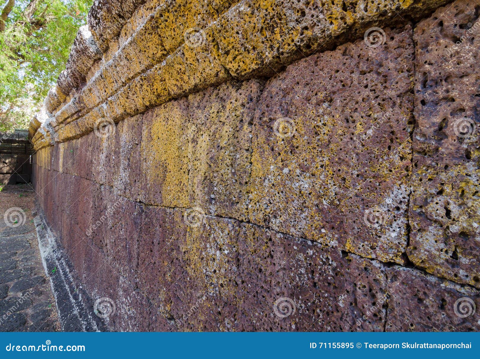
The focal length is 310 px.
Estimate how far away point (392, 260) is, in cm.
64.5
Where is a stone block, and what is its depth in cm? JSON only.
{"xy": [339, 148], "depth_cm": 71.9}
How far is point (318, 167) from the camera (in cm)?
75.4
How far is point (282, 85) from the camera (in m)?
0.860
